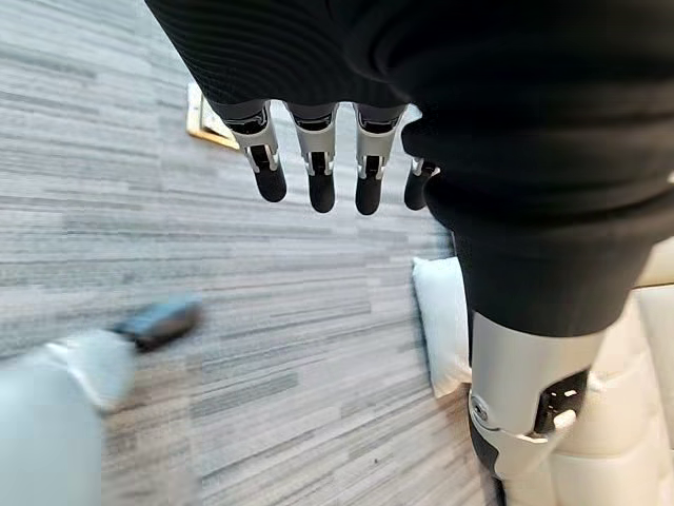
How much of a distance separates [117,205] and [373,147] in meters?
0.557

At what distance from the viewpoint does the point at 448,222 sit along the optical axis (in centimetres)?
6.8

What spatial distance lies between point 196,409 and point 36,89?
57.5 centimetres

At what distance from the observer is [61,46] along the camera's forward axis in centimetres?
52.6

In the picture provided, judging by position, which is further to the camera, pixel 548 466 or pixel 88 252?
pixel 548 466

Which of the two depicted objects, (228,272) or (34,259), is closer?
(34,259)

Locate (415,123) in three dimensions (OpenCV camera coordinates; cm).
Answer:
(1.5, -3.0, 6.7)

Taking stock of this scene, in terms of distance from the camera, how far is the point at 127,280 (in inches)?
21.15

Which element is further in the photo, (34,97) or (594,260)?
(34,97)

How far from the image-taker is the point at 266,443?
0.650m

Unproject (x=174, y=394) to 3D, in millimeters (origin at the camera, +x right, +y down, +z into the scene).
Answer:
(-289, 209, 560)

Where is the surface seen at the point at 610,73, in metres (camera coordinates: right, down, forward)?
(0.034, -0.025, 0.042)

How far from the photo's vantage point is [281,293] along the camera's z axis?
2.338 ft

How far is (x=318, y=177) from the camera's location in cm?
17.5

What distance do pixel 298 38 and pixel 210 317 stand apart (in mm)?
613

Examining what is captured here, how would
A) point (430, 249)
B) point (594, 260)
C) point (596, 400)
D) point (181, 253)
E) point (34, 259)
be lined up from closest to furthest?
point (594, 260)
point (34, 259)
point (181, 253)
point (596, 400)
point (430, 249)

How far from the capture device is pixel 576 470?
837 millimetres

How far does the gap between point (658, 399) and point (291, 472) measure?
129.7cm

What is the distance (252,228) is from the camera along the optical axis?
0.687m

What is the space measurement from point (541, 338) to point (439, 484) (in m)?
1.121

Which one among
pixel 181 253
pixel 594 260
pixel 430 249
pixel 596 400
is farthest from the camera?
pixel 430 249

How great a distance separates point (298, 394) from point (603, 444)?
0.783 metres

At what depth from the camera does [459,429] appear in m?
1.067
